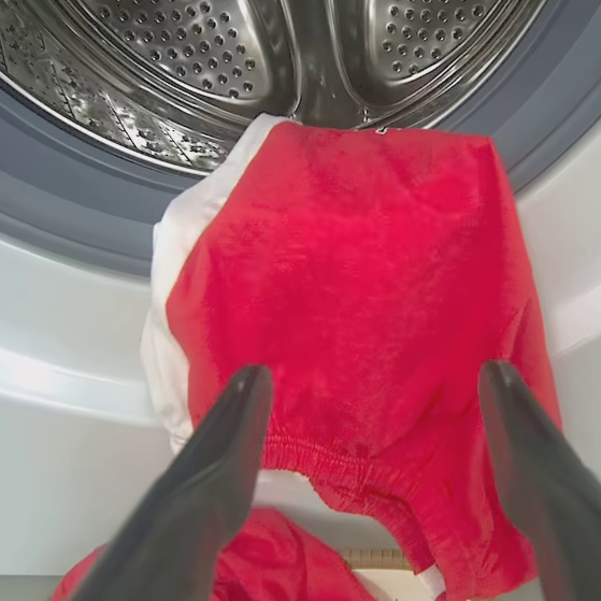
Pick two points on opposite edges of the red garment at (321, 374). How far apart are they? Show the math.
Actual size ≈ 13.3 cm
Edge pixels: (188, 404), (540, 325)
Size in the image = sqrt((540 - 188)^2 + (404 - 325)^2) = 361 px
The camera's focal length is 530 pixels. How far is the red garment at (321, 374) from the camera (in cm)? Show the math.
Depth = focal length * actual size / size in the image = 530 * 13.3 / 361 = 19.5 cm
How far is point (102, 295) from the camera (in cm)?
23.1
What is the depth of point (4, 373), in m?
0.243
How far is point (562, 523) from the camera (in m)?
0.069
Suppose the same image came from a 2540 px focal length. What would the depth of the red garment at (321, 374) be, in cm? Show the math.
Depth = focal length * actual size / size in the image = 2540 * 13.3 / 361 = 93.6 cm
